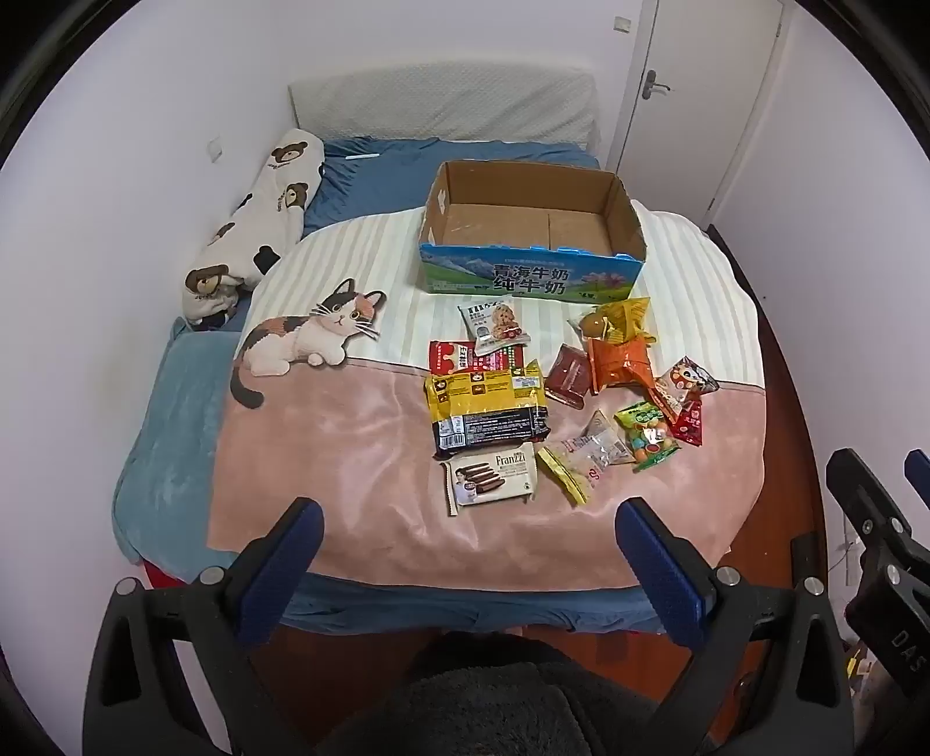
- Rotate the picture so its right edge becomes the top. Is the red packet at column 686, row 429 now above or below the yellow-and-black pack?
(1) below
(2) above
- (2) above
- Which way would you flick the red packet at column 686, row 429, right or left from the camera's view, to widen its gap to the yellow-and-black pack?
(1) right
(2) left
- (1) right
